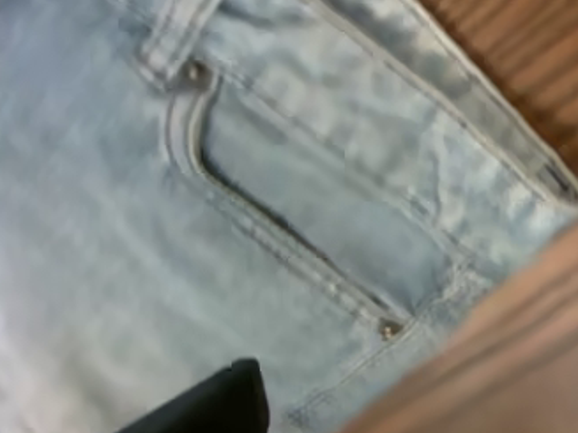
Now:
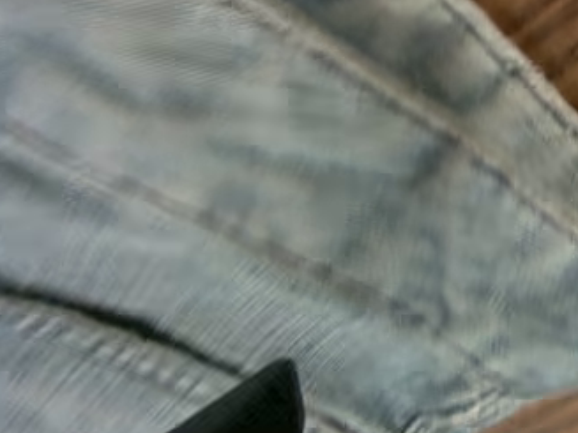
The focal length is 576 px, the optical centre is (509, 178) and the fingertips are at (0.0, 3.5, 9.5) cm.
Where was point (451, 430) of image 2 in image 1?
[444, 306]
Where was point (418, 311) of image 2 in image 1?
[425, 206]
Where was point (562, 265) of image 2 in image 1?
[493, 172]
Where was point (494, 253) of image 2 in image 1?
[461, 166]
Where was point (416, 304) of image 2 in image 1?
[424, 201]
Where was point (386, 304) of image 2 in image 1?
[409, 201]
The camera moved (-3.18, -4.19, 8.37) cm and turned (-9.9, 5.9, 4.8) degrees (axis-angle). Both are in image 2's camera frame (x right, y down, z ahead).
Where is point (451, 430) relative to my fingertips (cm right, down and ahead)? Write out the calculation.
In image 1: (444, 306)
Lens distortion: small
With the camera's turn undone = (444, 306) rotated by (9.9, -5.9, -4.8) degrees = (392, 213)
Shift in y = 213 - 430 = -217 px
Pixels from centre = 213 - 178 = 35 px
Depth = (focal length * move down - pixels from centre * move ahead) / shift = (576 * (-4.19) - 35 * 8.37) / (-217) = (-2413.44 - 292.95) / (-217) = -2706.39 / (-217) = 12.5 cm
Right of the camera = (x - centre x) * depth / focal length = (451 - 509) * 12.5 / 576 = -1.3 cm
Down from the camera = (y - centre y) * depth / focal length = (430 - 178) * 12.5 / 576 = 5.5 cm
From the fingertips = (right, down, depth) - fingertips = (-1.3, 5.5, 12.5) - (0.0, 3.5, 9.5) = (-1.3, 2.0, 3.0) cm
Would the fingertips close on that exact spot? no
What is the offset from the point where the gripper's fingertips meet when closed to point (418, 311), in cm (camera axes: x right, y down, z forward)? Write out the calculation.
In image 1: (425, 206)
Lens distortion: small
With the camera's turn undone = (425, 206) rotated by (9.9, -5.9, -4.8) degrees = (361, 115)
Shift in y = 115 - 311 = -196 px
Pixels from centre = 115 - 178 = -63 px
Depth = (focal length * move down - pixels from centre * move ahead) / shift = (576 * (-4.19) - (-63) * 8.37) / (-196) = (-2413.44 - (-527.31)) / (-196) = -1886.13 / (-196) = 9.6 cm
Right of the camera = (x - centre x) * depth / focal length = (418 - 509) * 9.6 / 576 = -1.5 cm
Down from the camera = (y - centre y) * depth / focal length = (311 - 178) * 9.6 / 576 = 2.2 cm
From the fingertips = (right, down, depth) - fingertips = (-1.5, 2.2, 9.6) - (0.0, 3.5, 9.5) = (-1.5, -1.3, 0.1) cm
Would the fingertips close on that exact spot? maybe
